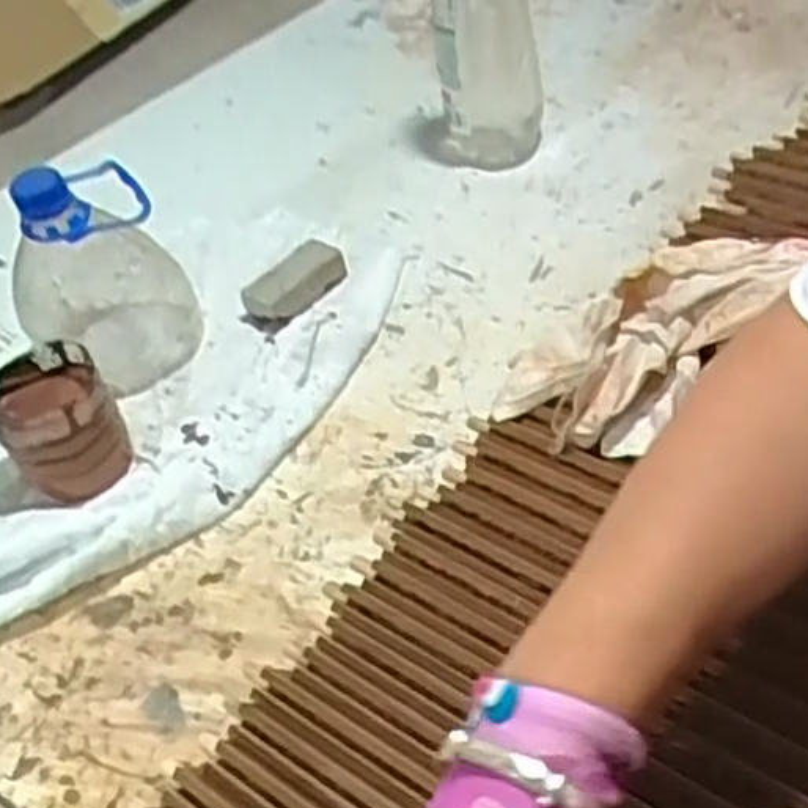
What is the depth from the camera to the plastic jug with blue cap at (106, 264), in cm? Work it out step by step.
Edge pixels: (117, 161), (117, 397)
Physical span parallel to the image plane ≈ 14.3 cm
Span in pixels = 397 − 161 = 236 px
Focal length ≈ 1080 px
Distance from the camera = focal length × physical span ÷ span in pixels = 1080 × 14.3 ÷ 236 = 65.4 cm
